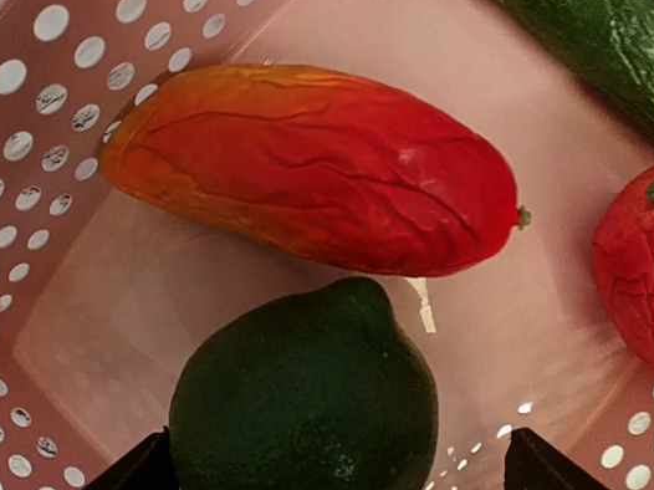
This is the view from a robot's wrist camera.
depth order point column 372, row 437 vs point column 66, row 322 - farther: Point column 66, row 322
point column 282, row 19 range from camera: 0.132 m
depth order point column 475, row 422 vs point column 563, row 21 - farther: Point column 475, row 422
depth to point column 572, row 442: 0.128 m
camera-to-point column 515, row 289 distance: 0.130 m
